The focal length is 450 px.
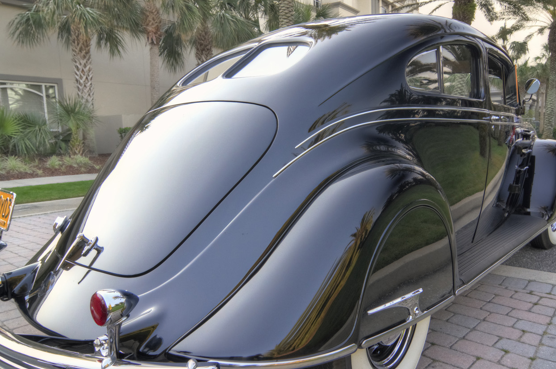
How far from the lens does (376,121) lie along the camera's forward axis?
223cm

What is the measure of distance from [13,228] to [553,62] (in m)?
23.6

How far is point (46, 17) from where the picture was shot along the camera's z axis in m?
11.7

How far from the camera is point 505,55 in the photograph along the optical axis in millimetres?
3852

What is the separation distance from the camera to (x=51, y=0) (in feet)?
38.3

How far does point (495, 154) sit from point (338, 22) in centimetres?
161

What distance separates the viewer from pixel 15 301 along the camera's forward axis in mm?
2285

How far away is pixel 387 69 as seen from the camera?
7.72ft

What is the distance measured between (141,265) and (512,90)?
363cm

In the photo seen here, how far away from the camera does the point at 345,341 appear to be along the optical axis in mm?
1668

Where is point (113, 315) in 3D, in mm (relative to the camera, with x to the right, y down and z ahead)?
(-567, 456, 1559)

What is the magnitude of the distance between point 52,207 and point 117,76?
34.6 feet

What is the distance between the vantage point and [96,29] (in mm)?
12561

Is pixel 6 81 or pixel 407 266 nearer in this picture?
pixel 407 266

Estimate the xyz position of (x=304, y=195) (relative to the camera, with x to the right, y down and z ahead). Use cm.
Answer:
(11, 5, 187)

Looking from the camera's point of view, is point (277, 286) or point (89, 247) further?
point (89, 247)

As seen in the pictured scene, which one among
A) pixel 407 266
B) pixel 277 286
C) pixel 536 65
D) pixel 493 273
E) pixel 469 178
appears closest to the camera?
pixel 277 286

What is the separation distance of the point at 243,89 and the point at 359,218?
946 millimetres

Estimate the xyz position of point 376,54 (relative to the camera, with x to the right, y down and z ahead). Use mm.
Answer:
(520, -685, 2349)

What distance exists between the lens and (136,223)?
1.99 metres

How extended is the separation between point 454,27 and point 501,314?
2.04 metres

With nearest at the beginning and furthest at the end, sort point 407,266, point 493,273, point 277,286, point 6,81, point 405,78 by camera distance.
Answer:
point 277,286 → point 407,266 → point 405,78 → point 493,273 → point 6,81

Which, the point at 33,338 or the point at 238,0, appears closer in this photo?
the point at 33,338
